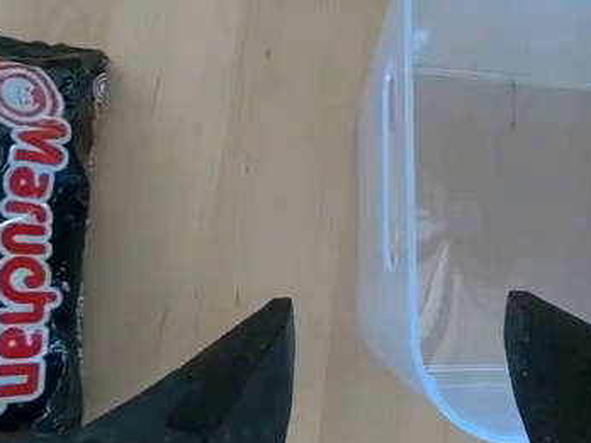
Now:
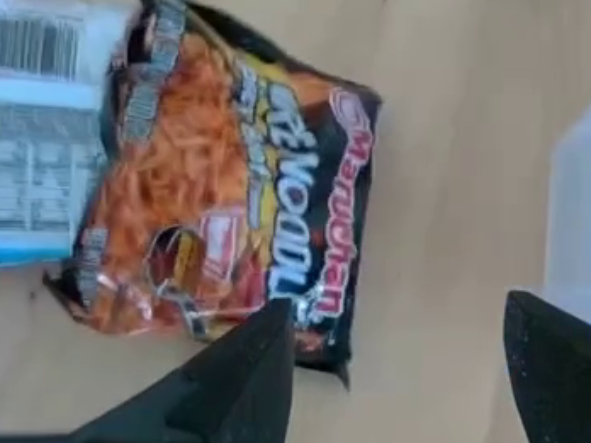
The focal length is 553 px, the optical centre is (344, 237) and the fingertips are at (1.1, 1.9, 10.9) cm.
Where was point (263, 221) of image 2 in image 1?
out of view
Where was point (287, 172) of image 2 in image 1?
out of view
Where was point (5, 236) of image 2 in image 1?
out of view
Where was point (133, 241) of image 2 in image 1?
out of view
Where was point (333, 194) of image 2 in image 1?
[4, 224]
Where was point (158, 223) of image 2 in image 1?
out of view
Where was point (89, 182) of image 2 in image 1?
out of view
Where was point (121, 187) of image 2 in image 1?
out of view
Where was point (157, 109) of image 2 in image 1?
out of view
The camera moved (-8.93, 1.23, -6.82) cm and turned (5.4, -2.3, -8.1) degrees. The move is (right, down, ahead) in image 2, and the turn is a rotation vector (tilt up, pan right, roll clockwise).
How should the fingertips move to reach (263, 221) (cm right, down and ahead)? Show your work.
Match in image 1: out of view, so can't triangulate
Depth ~ 19.9 cm
Right of the camera = (x - centre x) * depth / focal length = (263 - 344) * 19.9 / 553 = -2.9 cm
Down from the camera = (y - centre y) * depth / focal length = (221 - 237) * 19.9 / 553 = -0.6 cm
From the fingertips = (right, down, depth) - fingertips = (-2.9, -0.6, 19.9) - (1.1, 1.9, 10.9) = (-4.0, -2.5, 9.0) cm
Between the fingers? no
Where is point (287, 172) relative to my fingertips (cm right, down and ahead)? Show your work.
Match in image 1: out of view, so can't triangulate
Depth ~ 20.9 cm
Right of the camera = (x - centre x) * depth / focal length = (287 - 344) * 20.9 / 553 = -2.2 cm
Down from the camera = (y - centre y) * depth / focal length = (172 - 237) * 20.9 / 553 = -2.5 cm
From the fingertips = (right, down, depth) - fingertips = (-2.2, -2.5, 20.9) - (1.1, 1.9, 10.9) = (-3.3, -4.4, 10.0) cm
Between the fingers? no
